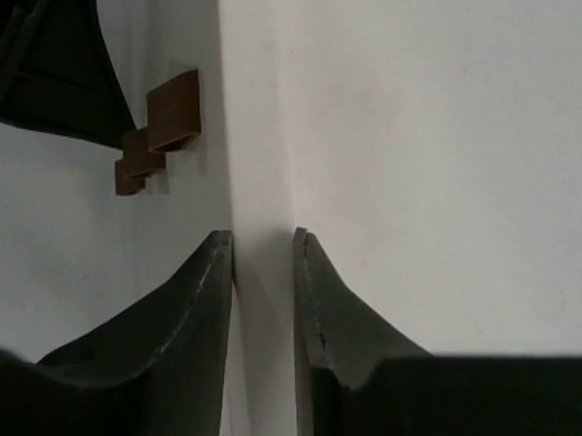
Say which is nearer to the lens: the spot at pixel x=320, y=321 or the spot at pixel x=77, y=122. -> spot at pixel x=320, y=321
Tell me the distance from the viewpoint to the spot at pixel x=261, y=386. [centimeters] Number only. -> 14.7
Is the spot at pixel x=257, y=251 located more distant from the camera compared to the spot at pixel x=175, y=249? Answer yes or no. -> No.
So how far away from us is the spot at pixel x=29, y=326 in this picture? [centimeters] Number only. -> 35.7
